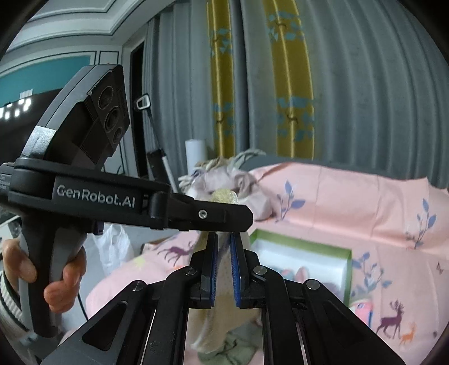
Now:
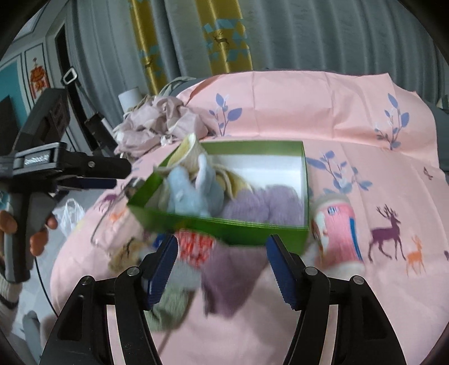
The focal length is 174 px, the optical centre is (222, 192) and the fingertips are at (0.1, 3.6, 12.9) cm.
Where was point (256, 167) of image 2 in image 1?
[309, 261]
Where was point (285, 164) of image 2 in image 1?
[332, 263]
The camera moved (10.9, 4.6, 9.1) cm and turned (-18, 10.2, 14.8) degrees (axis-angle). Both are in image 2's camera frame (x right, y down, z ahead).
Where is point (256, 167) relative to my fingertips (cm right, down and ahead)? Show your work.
Same point in image 1: (309, 261)
Lens distortion: too large to triangulate
Depth ≈ 35.5 cm
Right of the camera ≈ 7.1 cm
Down from the camera ≈ -5.1 cm
From the fingertips = (right, down, depth) - fingertips = (7.1, -5.1, 35.5) - (0.1, 3.6, 12.9) = (7.0, -8.7, 22.6) cm
Would the fingertips close on that exact spot? no
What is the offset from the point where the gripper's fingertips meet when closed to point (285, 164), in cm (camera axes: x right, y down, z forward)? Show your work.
Same point in image 1: (332, 263)
Lens distortion: too large to triangulate
Depth ≈ 32.8 cm
Right of the camera ≈ 12.5 cm
Down from the camera ≈ -5.5 cm
From the fingertips = (right, down, depth) - fingertips = (12.5, -5.5, 32.8) - (0.1, 3.6, 12.9) = (12.4, -9.1, 19.9) cm
Would the fingertips close on that exact spot? no
